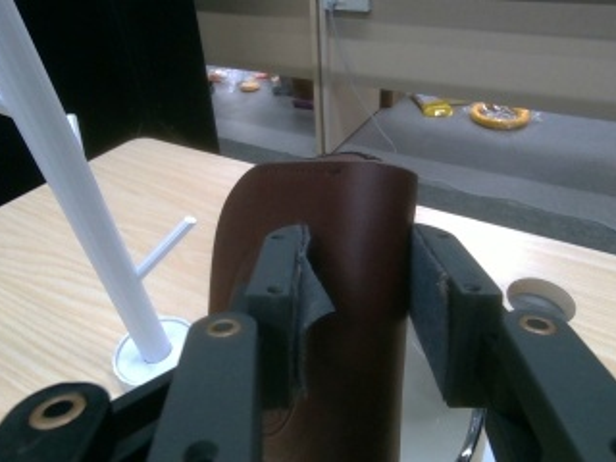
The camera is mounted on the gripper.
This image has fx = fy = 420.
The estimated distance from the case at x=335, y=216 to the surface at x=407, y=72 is 1535 mm.
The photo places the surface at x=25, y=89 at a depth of 176 mm.
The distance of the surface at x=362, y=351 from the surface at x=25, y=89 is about 176 mm.
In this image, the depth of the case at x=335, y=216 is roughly 96 mm.
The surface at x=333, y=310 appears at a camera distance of 89 mm.
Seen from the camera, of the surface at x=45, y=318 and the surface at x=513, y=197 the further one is the surface at x=513, y=197.
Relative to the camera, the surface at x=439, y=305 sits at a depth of 80 mm.
